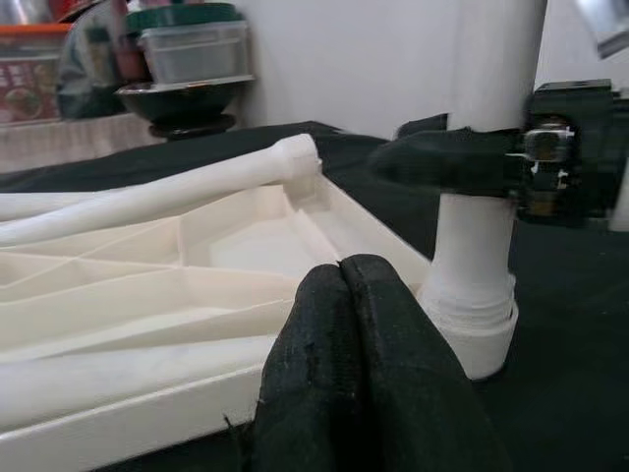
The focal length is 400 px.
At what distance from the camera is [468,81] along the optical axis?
0.531ft

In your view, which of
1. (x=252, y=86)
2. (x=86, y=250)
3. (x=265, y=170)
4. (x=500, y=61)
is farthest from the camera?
(x=252, y=86)

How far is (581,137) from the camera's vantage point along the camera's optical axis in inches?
5.82

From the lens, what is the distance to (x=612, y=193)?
0.490ft

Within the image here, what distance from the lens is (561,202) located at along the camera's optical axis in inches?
6.25

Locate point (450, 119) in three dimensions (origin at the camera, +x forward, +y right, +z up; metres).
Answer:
(0.174, 0.058, 0.050)

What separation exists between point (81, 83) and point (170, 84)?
37.4cm

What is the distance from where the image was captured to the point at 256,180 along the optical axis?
40.6cm

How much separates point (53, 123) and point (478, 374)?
4.464 ft

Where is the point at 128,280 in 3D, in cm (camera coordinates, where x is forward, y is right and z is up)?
(24.9, -11.9, -2.9)

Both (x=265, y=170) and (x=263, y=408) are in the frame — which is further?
(x=265, y=170)

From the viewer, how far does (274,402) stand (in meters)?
0.061

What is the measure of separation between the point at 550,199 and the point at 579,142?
0.024 metres

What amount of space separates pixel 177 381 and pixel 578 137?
18.9 cm

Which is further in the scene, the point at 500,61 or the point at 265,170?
the point at 265,170

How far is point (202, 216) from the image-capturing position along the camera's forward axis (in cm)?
36.9

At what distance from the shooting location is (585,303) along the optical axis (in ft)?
0.895

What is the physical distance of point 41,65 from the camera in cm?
113.0

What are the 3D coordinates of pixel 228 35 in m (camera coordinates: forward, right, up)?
(1.020, -0.228, 0.510)

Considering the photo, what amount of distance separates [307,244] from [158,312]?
0.438ft

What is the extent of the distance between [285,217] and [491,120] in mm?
265

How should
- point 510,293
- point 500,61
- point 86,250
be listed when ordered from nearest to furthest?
point 500,61, point 510,293, point 86,250

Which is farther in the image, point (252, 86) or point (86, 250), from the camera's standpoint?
point (252, 86)
